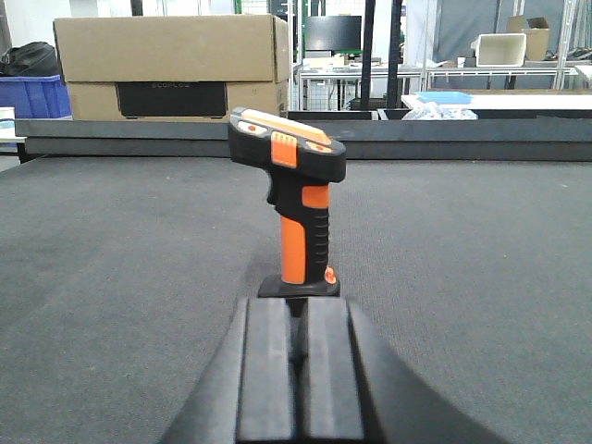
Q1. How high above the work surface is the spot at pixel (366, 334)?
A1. Its height is 7.1 inches.

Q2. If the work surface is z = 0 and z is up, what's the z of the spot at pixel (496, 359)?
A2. It's 0.0 inches up.

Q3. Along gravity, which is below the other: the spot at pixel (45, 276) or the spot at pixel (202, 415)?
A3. It's the spot at pixel (45, 276).

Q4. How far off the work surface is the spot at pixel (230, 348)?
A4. It's 7.0 inches up.

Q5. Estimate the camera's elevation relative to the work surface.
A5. The camera is at 9.3 inches.

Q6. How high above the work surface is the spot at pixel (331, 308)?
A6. It's 7.1 inches up.

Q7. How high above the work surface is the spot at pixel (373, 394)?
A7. It's 7.2 inches up.

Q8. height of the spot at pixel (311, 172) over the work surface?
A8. It's 5.4 inches up.

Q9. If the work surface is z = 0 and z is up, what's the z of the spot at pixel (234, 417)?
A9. Its height is 7.1 inches.

